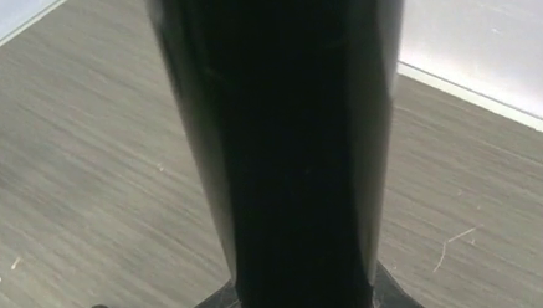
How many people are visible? None are visible.
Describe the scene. A large, dark, glossy column-like shape fills the middle of the view, running from the top edge to the bottom. Behind it is a grey-brown floor with a streaky grain and a few small bits of debris. Pale surfaces that look like walls meet the floor in the upper corners.
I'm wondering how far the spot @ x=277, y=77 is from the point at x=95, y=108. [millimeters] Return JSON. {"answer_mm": 547}
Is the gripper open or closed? The gripper's jaws can't be made out clearly enough to tell whether it is open or closed.
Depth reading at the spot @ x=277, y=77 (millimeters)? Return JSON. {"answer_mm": 51}
